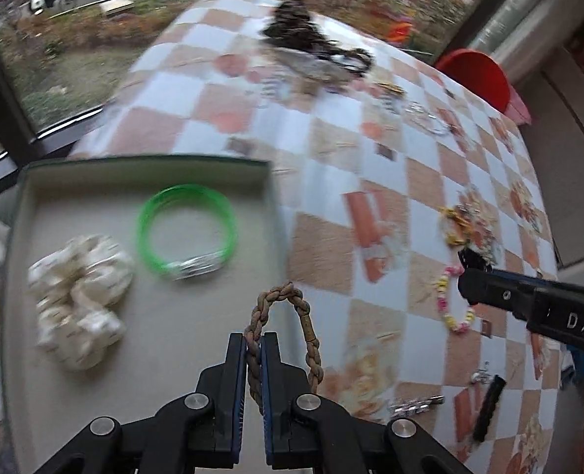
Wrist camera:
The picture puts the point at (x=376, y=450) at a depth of 58 millimeters.
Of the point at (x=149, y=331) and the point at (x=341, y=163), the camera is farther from the point at (x=341, y=163).
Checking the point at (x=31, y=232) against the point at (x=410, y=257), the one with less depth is the point at (x=31, y=232).
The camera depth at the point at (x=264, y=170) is 246 millimeters.
